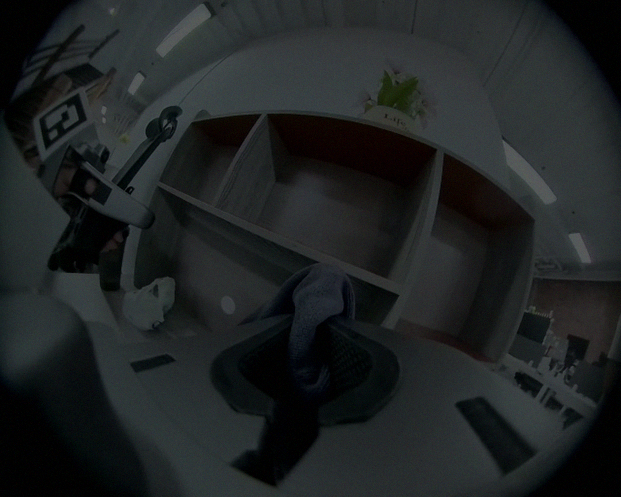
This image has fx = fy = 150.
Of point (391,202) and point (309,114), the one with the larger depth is point (391,202).
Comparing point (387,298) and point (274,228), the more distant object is point (274,228).
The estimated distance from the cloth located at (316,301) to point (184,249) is 52 centimetres.
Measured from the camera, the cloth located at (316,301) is 10 centimetres away.
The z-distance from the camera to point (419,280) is 26 centimetres.
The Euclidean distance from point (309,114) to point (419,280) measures 37 centimetres.
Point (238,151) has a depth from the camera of 22 centimetres.
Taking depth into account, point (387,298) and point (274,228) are 27 centimetres apart.
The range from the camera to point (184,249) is 40 centimetres.
